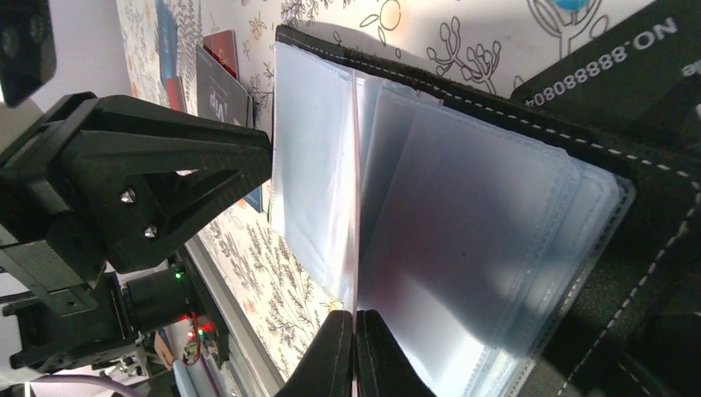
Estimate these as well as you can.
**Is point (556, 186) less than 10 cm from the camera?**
Yep

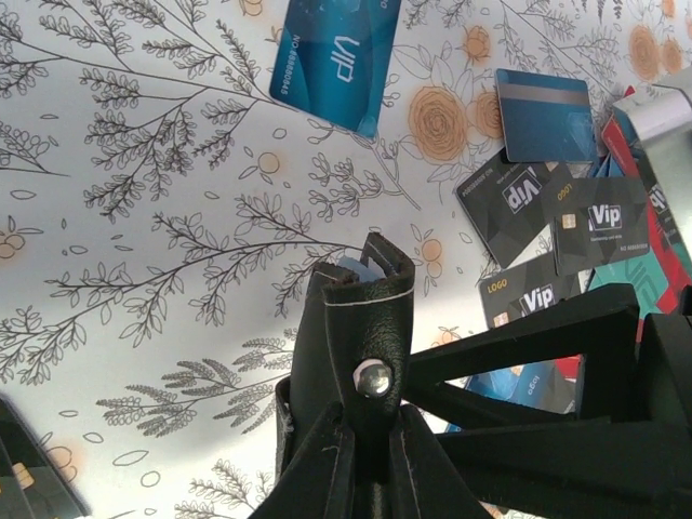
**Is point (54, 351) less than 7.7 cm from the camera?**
Nope

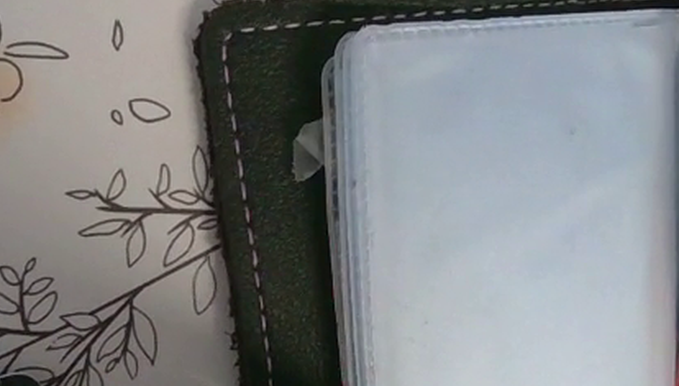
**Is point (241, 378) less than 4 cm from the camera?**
Nope

